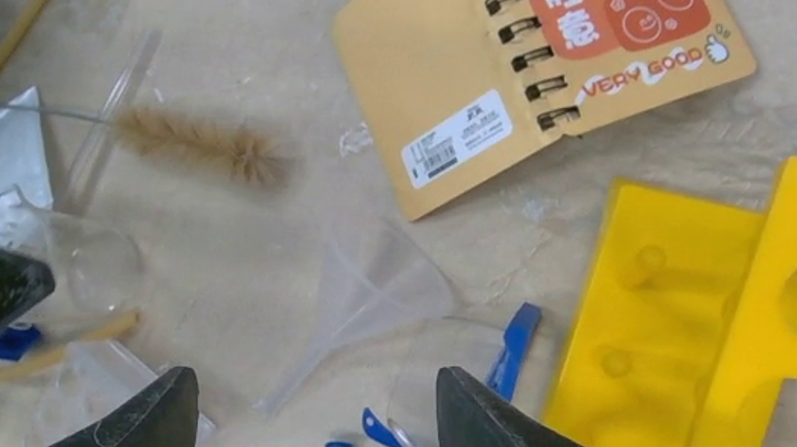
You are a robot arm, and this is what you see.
Suppose the brown notebook at pixel (x=513, y=40) stays put and the brush at pixel (x=183, y=139) gets nudged away from it. Seen from the camera, does the brush at pixel (x=183, y=139) slide left or right?
left
Which side of the brush at pixel (x=183, y=139) is its near side to the gripper, right or left, as the camera sees it?
right
